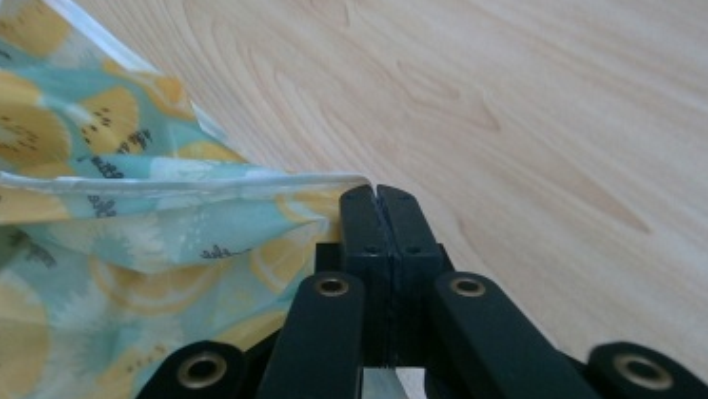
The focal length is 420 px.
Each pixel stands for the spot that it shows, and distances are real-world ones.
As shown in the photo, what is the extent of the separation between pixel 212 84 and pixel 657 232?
0.205m

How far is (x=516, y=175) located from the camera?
17.9 centimetres

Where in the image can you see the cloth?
[78,215]

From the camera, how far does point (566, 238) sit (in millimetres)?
165

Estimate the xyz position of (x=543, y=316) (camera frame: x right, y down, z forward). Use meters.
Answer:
(0.068, 0.042, 0.151)

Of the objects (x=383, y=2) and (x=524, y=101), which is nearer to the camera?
(x=524, y=101)

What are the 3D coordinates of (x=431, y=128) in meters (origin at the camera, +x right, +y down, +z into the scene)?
(0.035, -0.033, 0.190)

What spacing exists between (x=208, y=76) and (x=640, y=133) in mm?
205

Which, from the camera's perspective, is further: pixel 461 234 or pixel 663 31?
pixel 663 31

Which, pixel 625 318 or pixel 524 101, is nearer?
pixel 625 318

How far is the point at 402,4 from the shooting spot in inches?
9.02

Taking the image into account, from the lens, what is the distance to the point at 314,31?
8.63 inches

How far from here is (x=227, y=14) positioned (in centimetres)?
22.5

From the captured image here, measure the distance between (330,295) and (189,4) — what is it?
22.2 centimetres

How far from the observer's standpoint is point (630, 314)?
0.499ft

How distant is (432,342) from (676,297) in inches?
5.15

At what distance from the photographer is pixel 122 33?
217mm

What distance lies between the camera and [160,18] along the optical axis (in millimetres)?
223
